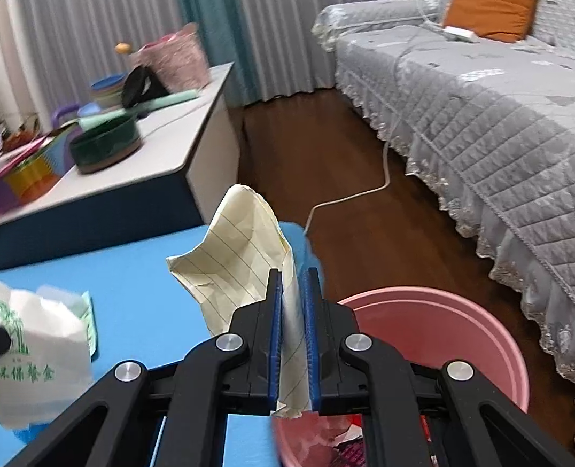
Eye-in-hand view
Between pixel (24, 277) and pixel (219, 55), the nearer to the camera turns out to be pixel (24, 277).
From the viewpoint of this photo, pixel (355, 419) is 0.5 metres away.
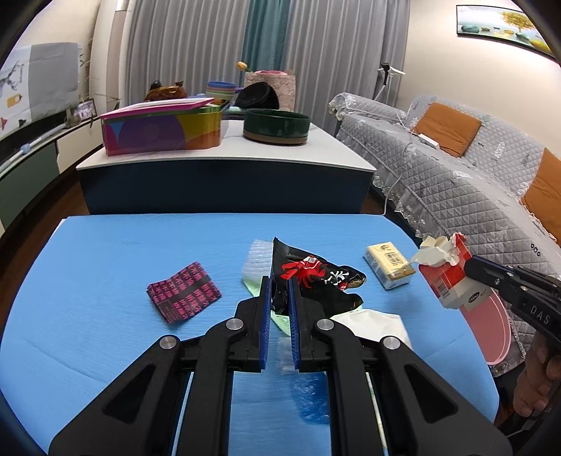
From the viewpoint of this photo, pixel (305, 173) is 0.4 metres away.
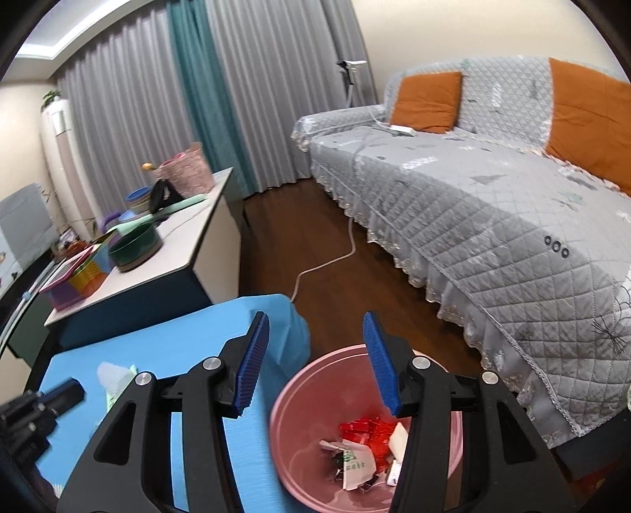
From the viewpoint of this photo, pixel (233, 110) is 1.7 metres away.
